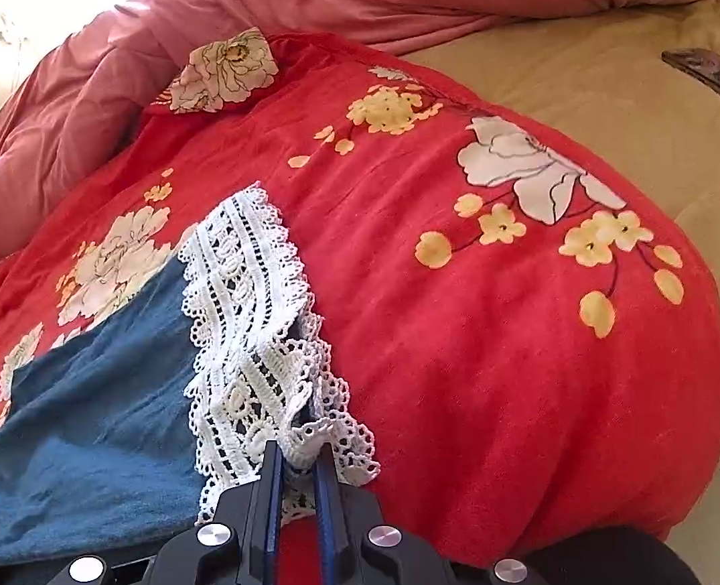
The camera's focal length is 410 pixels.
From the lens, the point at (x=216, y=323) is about 0.197 m away.
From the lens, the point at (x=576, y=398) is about 0.119 m away.
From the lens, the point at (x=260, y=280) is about 0.197 m away.
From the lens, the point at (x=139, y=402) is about 0.191 m away.
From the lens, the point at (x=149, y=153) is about 0.505 m away.
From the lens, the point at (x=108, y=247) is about 0.416 m away.
